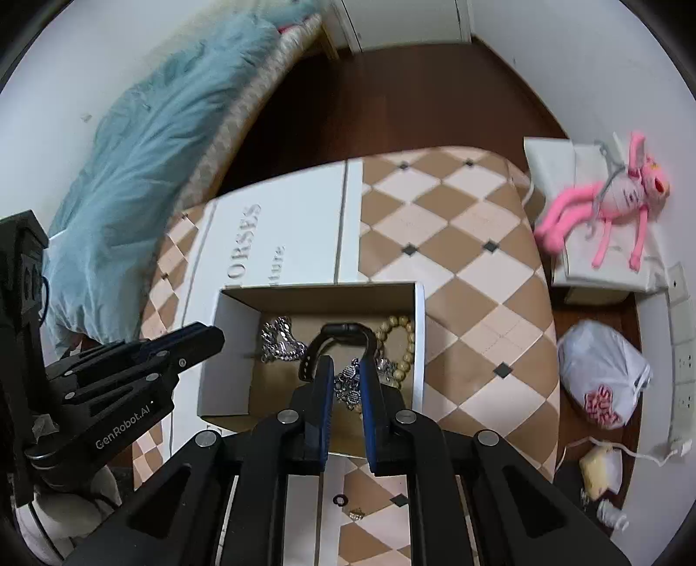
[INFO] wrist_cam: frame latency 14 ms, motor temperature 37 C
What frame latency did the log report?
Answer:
14 ms
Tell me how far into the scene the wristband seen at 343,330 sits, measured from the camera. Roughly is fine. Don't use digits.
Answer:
Nine inches
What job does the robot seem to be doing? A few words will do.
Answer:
Sorting jewellery into a box
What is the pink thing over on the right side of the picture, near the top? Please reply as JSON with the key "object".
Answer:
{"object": "pink plush toy"}
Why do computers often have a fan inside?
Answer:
A fan moves air over the hot parts to keep them from overheating.
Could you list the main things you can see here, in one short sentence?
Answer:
I can see a robot gripper, an open box of jewellery and bands, a checkered table, a bed with blue bedding, a pink plush toy and a plastic bag.
